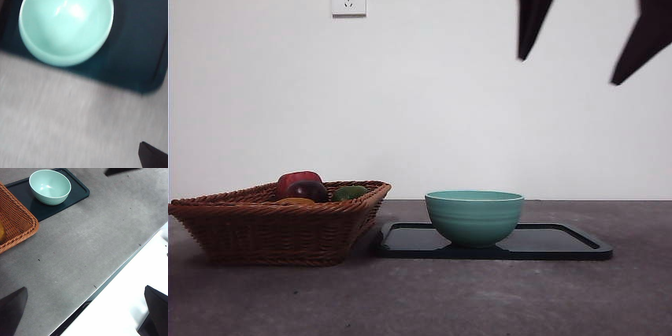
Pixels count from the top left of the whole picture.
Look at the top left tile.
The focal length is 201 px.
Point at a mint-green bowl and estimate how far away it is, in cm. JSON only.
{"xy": [66, 26], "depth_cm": 30.7}
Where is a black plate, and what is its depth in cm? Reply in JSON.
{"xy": [150, 52], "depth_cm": 28.9}
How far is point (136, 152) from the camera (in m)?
0.282
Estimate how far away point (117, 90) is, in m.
0.294
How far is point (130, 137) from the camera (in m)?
0.285
